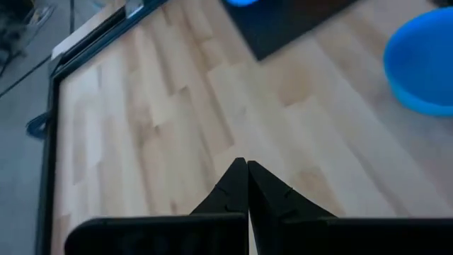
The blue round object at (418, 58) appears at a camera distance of 27.3 cm.
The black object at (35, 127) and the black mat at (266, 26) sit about 59.1 cm from each other.
